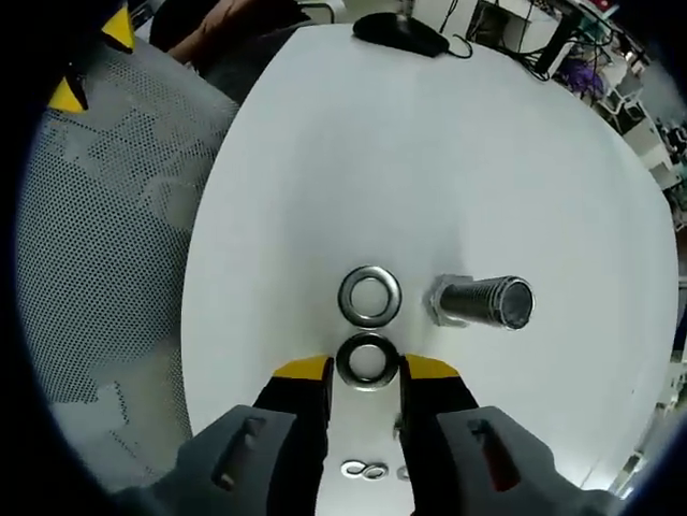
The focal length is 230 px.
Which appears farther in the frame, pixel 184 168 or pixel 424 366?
pixel 184 168

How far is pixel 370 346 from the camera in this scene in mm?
130

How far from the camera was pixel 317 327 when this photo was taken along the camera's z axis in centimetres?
13.3

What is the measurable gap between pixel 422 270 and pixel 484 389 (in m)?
0.101

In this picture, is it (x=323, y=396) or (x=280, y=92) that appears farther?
(x=280, y=92)

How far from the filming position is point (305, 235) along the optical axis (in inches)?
5.57

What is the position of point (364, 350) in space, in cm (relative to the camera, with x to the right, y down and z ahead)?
(0.4, 5.6, 13.0)

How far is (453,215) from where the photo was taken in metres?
0.142

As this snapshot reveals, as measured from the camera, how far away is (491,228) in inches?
5.52

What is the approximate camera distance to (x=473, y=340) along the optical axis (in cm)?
13.0

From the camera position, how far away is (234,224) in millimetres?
144

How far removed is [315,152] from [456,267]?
0.417 ft

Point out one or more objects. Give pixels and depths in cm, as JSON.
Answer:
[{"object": "dark washer", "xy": [367, 358], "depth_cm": 12.9}, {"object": "white table", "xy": [429, 161], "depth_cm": 14.8}, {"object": "silver stud", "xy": [483, 302], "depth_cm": 7.6}]

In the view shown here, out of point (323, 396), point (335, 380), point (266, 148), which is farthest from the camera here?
point (266, 148)

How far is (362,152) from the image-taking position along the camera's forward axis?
0.492ft

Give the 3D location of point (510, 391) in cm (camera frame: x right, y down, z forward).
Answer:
(11.7, 10.2, 12.2)

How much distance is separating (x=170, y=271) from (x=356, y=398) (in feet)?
0.620

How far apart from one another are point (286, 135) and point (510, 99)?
23.9 centimetres
